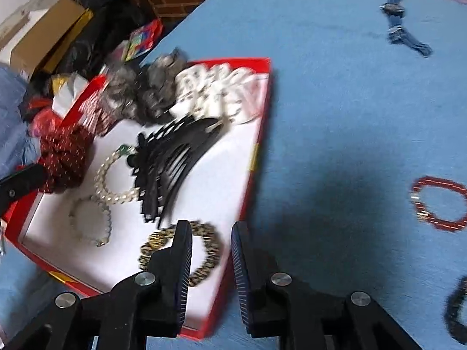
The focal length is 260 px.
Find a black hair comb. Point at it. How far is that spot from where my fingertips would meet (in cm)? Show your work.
Where the fingertips would meet: at (211, 232), depth ≈ 12.9 cm
Black hair comb: at (171, 152), depth ≈ 21.6 cm
Forward = object depth − fingertip depth = 21.6 − 12.9 = 8.7 cm
Right of the fingertips ≈ -3.2 cm
Down from the fingertips ≈ -4.3 cm
Total distance = √(forward² + right² + down²) = √(8.7² + (-3.2)² + (-4.3)²) = 10.2 cm
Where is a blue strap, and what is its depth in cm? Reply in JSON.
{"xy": [395, 18], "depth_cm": 28.2}
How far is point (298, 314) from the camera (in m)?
0.061
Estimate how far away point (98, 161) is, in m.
0.282
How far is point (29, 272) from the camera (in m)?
0.233
